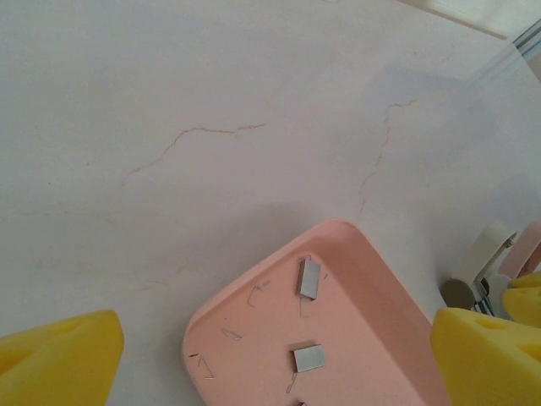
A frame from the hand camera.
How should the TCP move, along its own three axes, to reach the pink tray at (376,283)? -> right by 2.6 inches, then down by 2.7 inches, then forward by 4.1 inches
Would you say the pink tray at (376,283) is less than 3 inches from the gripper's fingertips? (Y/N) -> N
